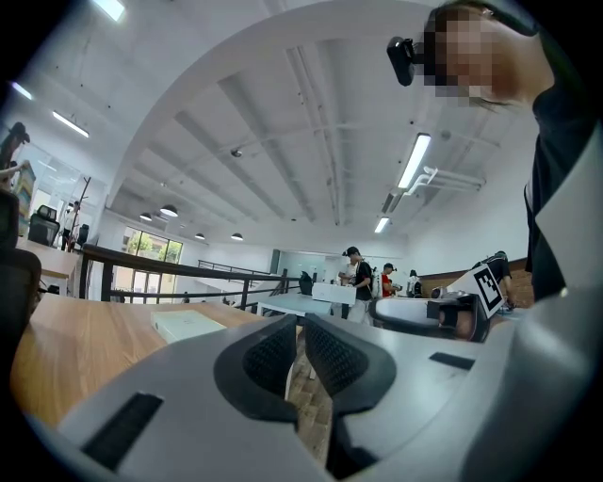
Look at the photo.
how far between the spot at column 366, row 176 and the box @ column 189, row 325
13.0 feet
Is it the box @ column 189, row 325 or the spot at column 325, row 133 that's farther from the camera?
the spot at column 325, row 133
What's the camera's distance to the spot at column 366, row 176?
10.3 feet
